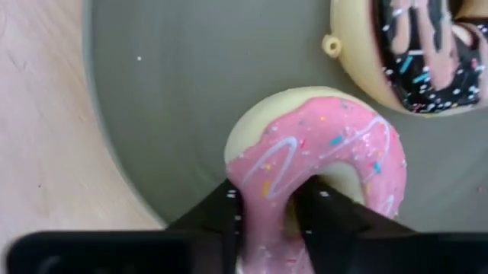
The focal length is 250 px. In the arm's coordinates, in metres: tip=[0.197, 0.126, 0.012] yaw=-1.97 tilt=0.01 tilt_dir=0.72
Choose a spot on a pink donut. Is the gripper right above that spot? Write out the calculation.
Pink donut: at (310, 130)
Where the gripper would land: (268, 179)
Error right in the image ≈ 0.011 m
Error up in the image ≈ 0.031 m
Image right, in the arm's axes = (cos(yaw), sin(yaw)) = (cos(-1.97), sin(-1.97)) = (-0.389, -0.921)
Image up, in the arm's axes = (-sin(yaw), cos(yaw)) = (0.921, -0.389)
Move = error right * image right + error up * image up = 0.011 * (-0.389, -0.921) + 0.031 * (0.921, -0.389) = (0.024, -0.022) m
New position = tip + move = (0.197, 0.126) + (0.024, -0.022) = (0.221, 0.104) m
Distance to move = sqrt(0.024^2 + (-0.022)^2) = 0.033 m
Lined up (within 0.02 m)? 0.033 >= 0.02, so no
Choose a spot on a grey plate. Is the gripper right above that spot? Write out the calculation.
Grey plate: at (227, 52)
Where the gripper would land: (268, 179)
Error right in the image ≈ -0.017 m
Error up in the image ≈ 0.054 m
Image right, in the arm's axes = (cos(yaw), sin(yaw)) = (cos(-1.97), sin(-1.97)) = (-0.389, -0.921)
Image up, in the arm's axes = (-sin(yaw), cos(yaw)) = (0.921, -0.389)
Move = error right * image right + error up * image up = -0.017 * (-0.389, -0.921) + 0.054 * (0.921, -0.389) = (0.056, -0.005) m
New position = tip + move = (0.197, 0.126) + (0.056, -0.005) = (0.253, 0.121) m
Distance to move = sqrt(0.056^2 + (-0.005)^2) = 0.056 m
Lined up (within 0.02 m)? 0.056 >= 0.02, so no
